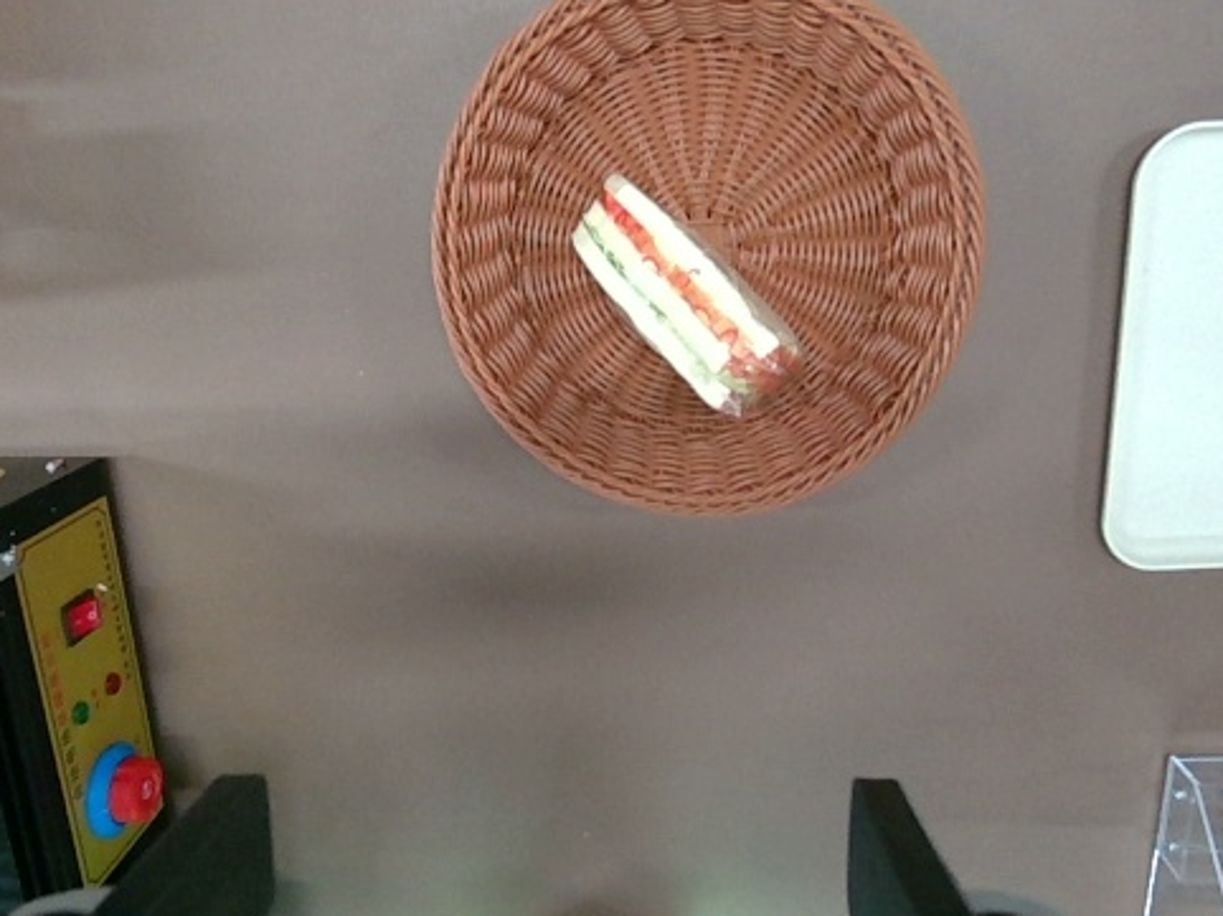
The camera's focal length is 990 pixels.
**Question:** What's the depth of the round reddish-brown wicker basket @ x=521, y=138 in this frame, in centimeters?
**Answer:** 53.9 centimeters

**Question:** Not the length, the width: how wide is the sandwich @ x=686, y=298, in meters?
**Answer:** 0.056 meters

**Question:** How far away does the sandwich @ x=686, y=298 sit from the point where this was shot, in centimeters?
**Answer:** 49.3 centimeters

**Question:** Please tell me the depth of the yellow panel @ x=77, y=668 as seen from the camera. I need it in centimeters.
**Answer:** 57.9 centimeters

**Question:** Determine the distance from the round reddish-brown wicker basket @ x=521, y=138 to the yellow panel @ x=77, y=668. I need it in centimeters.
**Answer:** 40.4 centimeters

